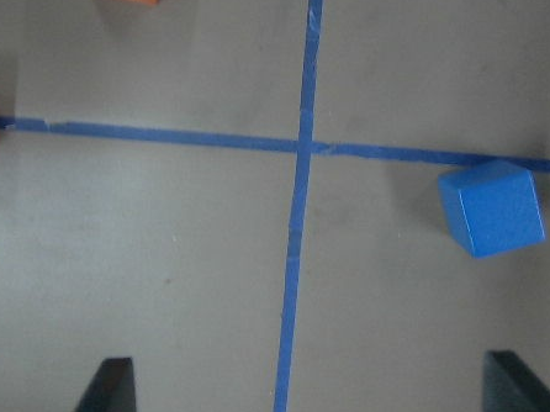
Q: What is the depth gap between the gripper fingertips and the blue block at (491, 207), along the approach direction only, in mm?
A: 211 millimetres.
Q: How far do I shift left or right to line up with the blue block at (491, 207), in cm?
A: 13.5 centimetres right.
